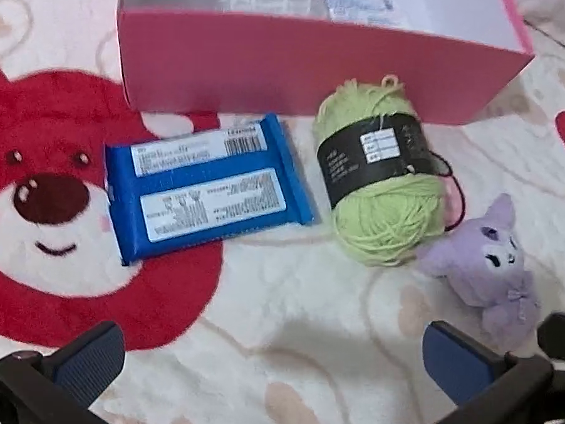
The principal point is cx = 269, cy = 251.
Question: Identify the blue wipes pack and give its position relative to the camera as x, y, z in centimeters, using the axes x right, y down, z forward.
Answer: [-3.6, -2.1, 30.1]

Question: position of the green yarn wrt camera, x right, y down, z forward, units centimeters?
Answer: [6.9, 0.1, 26.9]

